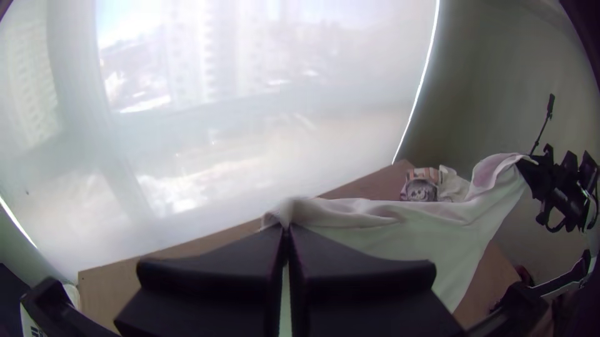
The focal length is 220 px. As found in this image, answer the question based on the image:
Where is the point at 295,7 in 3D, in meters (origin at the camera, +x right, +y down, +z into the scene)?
(0.029, -0.431, 0.442)

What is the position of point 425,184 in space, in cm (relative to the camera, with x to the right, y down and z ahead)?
(44.3, 3.8, 57.7)

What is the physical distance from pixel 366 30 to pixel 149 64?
65.4 cm

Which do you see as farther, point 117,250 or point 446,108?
point 446,108

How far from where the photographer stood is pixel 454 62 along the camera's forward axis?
2.205 ft

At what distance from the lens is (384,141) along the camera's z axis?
102.1cm

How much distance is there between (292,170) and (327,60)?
0.424 meters

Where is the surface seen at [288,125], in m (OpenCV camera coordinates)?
(0.012, -0.154, 0.688)

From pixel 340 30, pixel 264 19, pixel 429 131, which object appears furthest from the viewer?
pixel 429 131

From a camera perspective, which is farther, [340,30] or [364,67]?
[364,67]

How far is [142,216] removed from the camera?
62.4 centimetres

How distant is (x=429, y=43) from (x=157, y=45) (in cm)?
109.3

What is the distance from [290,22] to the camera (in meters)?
0.467

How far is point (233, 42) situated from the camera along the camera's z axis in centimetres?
44.5

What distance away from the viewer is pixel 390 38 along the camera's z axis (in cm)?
62.5

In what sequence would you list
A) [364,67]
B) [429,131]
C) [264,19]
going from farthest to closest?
[429,131], [364,67], [264,19]

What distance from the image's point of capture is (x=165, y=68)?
0.406 meters

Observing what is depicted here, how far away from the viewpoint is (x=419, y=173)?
0.620m

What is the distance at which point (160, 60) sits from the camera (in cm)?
38.8

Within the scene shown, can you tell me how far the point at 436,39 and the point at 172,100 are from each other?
1.135 m

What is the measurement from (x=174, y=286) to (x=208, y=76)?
53.5 cm

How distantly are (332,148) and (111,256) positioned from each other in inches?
41.24
